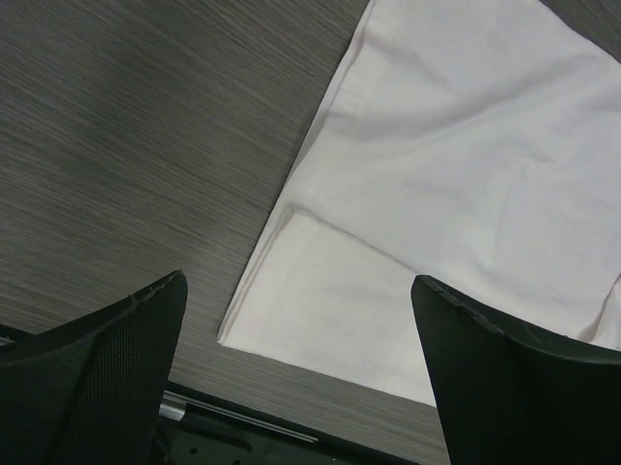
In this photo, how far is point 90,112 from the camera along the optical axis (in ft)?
0.828

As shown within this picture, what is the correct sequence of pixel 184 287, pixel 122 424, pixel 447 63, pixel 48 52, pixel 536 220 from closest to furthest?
pixel 122 424 → pixel 184 287 → pixel 48 52 → pixel 447 63 → pixel 536 220

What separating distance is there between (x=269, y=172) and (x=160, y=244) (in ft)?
0.318

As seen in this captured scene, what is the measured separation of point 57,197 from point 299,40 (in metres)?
0.202

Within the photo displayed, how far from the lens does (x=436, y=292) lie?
0.124 m

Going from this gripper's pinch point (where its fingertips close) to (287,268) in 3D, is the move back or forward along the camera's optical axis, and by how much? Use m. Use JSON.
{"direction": "forward", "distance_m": 0.162}

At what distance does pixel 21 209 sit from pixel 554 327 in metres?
0.492

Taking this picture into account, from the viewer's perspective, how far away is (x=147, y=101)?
0.260m

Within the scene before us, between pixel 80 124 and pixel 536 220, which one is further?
pixel 536 220

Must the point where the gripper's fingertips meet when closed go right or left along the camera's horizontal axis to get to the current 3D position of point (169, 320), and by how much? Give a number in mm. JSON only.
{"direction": "left", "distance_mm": 45}

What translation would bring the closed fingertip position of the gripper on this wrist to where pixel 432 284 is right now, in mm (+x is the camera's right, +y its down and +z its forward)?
(45, -1, -19)

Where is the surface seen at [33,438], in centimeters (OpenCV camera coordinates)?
(-4.8, 3.5, 6.5)

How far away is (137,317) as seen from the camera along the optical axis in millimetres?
104

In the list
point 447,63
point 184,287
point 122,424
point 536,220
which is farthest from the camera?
point 536,220

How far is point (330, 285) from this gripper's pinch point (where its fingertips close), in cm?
17.8

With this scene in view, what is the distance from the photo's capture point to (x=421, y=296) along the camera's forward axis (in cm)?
13.9

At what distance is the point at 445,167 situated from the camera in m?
0.328

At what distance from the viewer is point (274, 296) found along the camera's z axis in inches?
12.35

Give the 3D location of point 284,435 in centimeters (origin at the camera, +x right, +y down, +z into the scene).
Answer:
(-2.4, 18.4, 34.5)

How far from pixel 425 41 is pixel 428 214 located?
0.462 feet

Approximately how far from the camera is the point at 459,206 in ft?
1.117

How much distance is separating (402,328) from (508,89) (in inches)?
9.13

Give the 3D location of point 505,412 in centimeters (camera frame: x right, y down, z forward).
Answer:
(4.2, 3.9, 8.2)

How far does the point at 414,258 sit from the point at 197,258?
186mm

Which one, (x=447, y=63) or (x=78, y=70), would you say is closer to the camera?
(x=78, y=70)

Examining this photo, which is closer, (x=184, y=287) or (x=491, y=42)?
(x=184, y=287)

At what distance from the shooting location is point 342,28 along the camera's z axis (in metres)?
0.282
